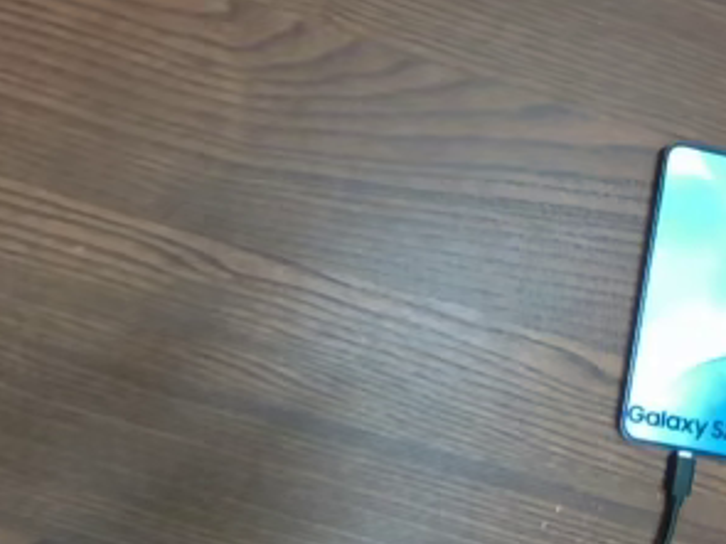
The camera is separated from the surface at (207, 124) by 16.0 in.
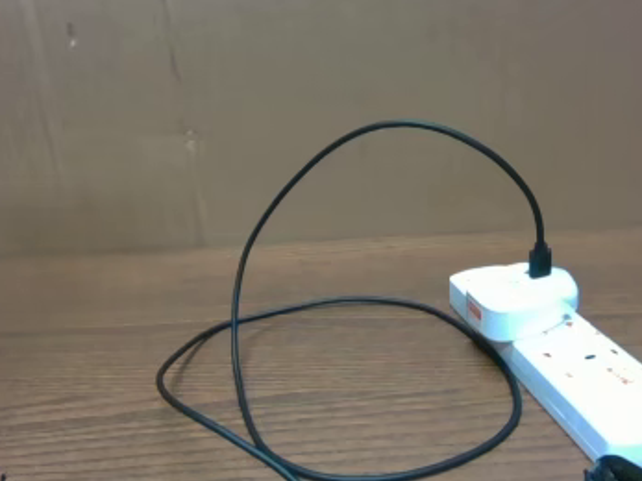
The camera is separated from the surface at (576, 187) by 23.6 in.
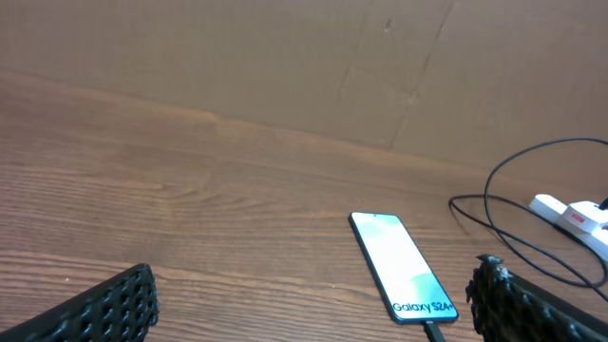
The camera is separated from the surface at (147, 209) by 13.2 in.
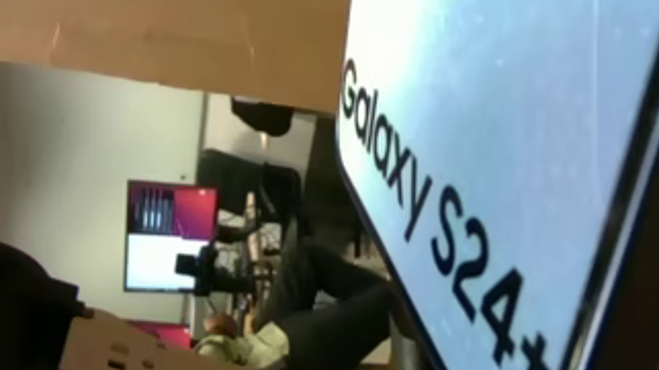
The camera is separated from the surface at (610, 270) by 1.5 in.
